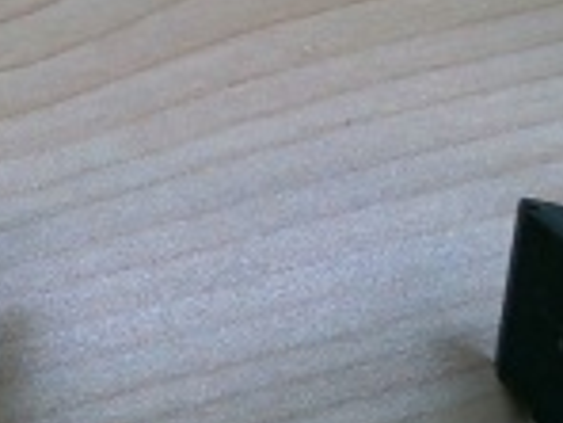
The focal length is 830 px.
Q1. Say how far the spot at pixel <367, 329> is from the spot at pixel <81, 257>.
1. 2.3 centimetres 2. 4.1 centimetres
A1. 2. 4.1 centimetres

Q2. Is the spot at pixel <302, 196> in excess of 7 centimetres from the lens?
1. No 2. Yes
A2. 2. Yes

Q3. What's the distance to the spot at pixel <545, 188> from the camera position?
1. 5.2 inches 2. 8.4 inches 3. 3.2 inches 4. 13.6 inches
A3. 1. 5.2 inches

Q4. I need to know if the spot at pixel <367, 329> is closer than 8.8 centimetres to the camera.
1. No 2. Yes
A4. 1. No

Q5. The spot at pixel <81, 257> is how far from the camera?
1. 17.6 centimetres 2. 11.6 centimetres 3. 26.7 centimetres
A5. 2. 11.6 centimetres

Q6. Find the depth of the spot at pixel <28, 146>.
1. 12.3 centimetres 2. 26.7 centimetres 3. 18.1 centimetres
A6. 1. 12.3 centimetres

